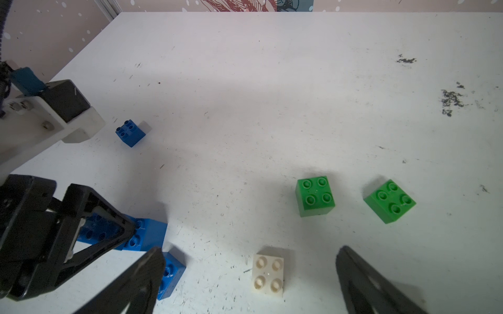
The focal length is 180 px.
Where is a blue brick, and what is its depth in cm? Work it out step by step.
Position in the image: (130, 133)
Edge pixels: (122, 125), (137, 141)
Size in pixels = sqrt((137 - 122)**2 + (141 - 125)**2) = 22 px
True size ~ 3.7 cm
Depth = focal length * true size / size in pixels = 180 * 3.7 / 22 = 30.3 cm
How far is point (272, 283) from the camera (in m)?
0.172
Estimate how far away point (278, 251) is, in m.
0.203
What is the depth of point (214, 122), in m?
0.303
